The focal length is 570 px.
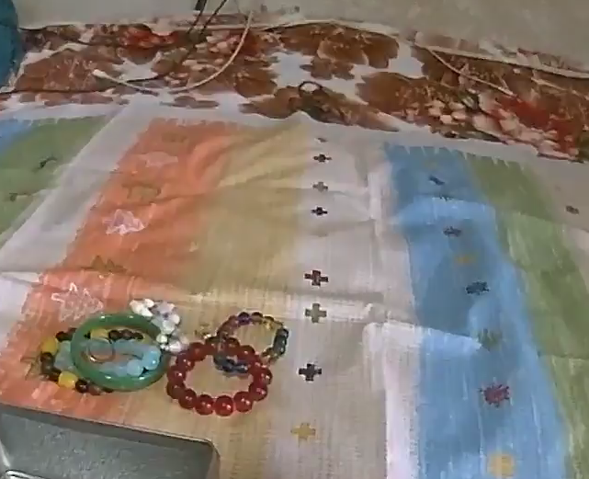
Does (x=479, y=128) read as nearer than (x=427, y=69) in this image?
Yes

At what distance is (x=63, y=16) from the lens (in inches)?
43.27

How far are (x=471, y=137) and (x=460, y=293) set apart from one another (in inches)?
16.61

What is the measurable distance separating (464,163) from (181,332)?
47.9cm

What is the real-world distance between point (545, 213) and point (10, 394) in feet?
1.984

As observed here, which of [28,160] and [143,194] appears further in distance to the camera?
[28,160]

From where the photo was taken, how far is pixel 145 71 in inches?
36.28

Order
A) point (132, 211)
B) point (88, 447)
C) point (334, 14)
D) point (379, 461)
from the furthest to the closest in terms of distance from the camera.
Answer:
point (334, 14)
point (132, 211)
point (379, 461)
point (88, 447)

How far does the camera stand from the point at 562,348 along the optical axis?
0.440 meters

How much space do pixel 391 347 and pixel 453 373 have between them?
51 millimetres

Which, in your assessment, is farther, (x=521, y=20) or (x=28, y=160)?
(x=521, y=20)

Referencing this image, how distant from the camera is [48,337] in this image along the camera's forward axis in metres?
0.405

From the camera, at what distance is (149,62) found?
3.112ft

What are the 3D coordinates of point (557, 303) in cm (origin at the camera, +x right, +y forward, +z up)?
(25.1, 49.6, -4.9)

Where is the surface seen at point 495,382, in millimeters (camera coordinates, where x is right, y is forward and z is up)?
(153, 395, -99)

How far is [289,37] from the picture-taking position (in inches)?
40.14

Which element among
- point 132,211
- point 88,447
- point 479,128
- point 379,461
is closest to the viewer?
point 88,447

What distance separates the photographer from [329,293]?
1.534ft

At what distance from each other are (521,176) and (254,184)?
0.368m

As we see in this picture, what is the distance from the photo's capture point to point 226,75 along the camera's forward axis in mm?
911

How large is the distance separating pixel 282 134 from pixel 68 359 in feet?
1.423

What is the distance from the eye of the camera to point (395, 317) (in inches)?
17.39

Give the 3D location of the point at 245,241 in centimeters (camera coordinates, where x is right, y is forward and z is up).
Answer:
(-4.5, 52.4, -0.2)
